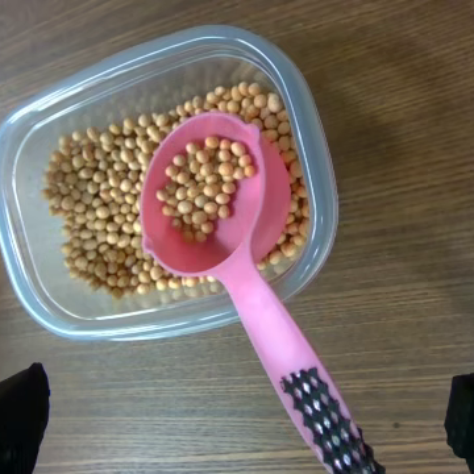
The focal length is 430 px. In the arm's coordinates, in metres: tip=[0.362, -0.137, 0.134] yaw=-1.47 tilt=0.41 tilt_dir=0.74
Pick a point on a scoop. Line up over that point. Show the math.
Scoop: pixel (292, 361)
Going straight down, the gripper lands at: (323, 273)
Offset right in the image ≈ -0.002 m
Offset up in the image ≈ -0.016 m
Image right, in the arm's axes = (cos(yaw), sin(yaw)) = (cos(-1.47), sin(-1.47)) = (0.101, -0.995)
Image up, in the arm's axes = (-sin(yaw), cos(yaw)) = (0.995, 0.101)
Move = offset right · image right + offset up · image up = -0.002 · (0.101, -0.995) + (-0.016) · (0.995, 0.101) = (-0.016, 0.000) m
Target = tip + move = (0.362, -0.137) + (-0.016, 0.000) = (0.346, -0.137) m
Length of the move = √((-0.016)² + 0.000²) = 0.016 m
Lined up before the move (within 0.02 m)? 0.016 < 0.02, so yes
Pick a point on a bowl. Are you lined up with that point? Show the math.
Bowl: pixel (173, 67)
Going straight down, the gripper lands at: (323, 273)
Offset right in the image ≈ -0.057 m
Offset up in the image ≈ 0.095 m
Image right, in the arm's axes = (cos(yaw), sin(yaw)) = (cos(-1.47), sin(-1.47)) = (0.101, -0.995)
Image up, in the arm's axes = (-sin(yaw), cos(yaw)) = (0.995, 0.101)
Move = offset right · image right + offset up · image up = -0.057 · (0.101, -0.995) + 0.095 · (0.995, 0.101) = (0.089, 0.066) m
Target = tip + move = (0.362, -0.137) + (0.089, 0.066) = (0.451, -0.071) m
Length of the move = √(0.089² + 0.066²) = 0.111 m
Lined up (within 0.02 m)? 0.111 ≥ 0.02, so no
